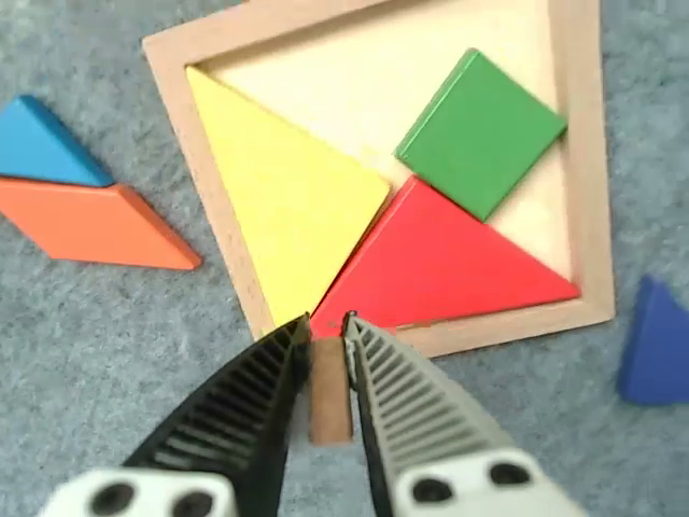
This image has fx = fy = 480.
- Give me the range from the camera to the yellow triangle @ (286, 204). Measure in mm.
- around 148 mm
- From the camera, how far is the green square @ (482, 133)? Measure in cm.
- around 13.9 cm
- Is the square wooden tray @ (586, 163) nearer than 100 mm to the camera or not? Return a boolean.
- false
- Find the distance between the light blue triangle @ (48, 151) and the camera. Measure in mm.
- around 147 mm
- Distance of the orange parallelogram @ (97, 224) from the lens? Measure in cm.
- around 15.5 cm
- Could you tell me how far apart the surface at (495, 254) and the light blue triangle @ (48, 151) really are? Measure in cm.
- around 14.0 cm
